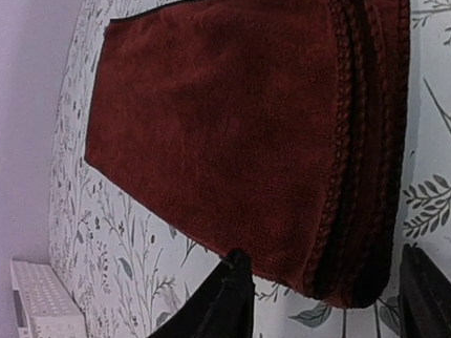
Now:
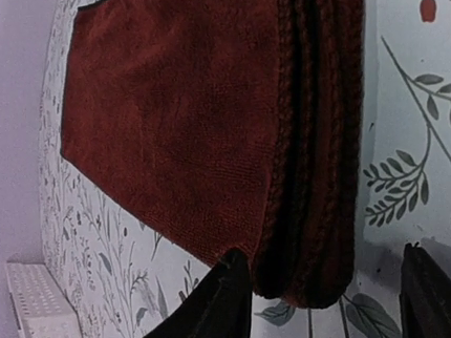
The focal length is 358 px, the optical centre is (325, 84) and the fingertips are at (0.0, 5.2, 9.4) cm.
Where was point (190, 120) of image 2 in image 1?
[241, 139]
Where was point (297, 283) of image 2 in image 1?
[343, 285]
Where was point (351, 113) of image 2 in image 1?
[398, 143]
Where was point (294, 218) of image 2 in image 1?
[342, 230]
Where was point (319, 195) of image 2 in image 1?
[366, 210]
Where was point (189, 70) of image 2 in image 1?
[241, 94]
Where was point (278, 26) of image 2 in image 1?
[338, 65]
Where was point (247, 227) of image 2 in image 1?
[294, 237]
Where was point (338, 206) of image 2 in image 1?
[383, 220]
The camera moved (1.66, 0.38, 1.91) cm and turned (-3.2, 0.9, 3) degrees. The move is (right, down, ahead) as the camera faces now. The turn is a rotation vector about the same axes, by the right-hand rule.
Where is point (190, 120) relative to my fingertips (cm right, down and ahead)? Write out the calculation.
Match in image 1: (241, 139)
Lens distortion: too large to triangulate
Estimated depth ~ 14.7 cm
Right of the camera ~ -5.9 cm
Down from the camera ~ 1.6 cm
From the fingertips = (right, down, depth) - fingertips = (-5.9, 1.6, 14.7) - (0.0, 5.2, 9.4) = (-5.9, -3.6, 5.3) cm
Would the fingertips close on that exact spot? no
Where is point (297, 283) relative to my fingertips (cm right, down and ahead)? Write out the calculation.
Match in image 1: (343, 285)
Lens distortion: too large to triangulate
Estimated depth ~ 10.1 cm
Right of the camera ~ -0.9 cm
Down from the camera ~ 6.3 cm
From the fingertips = (right, down, depth) - fingertips = (-0.9, 6.3, 10.1) - (0.0, 5.2, 9.4) = (-0.9, 1.1, 0.7) cm
Would the fingertips close on that exact spot? maybe
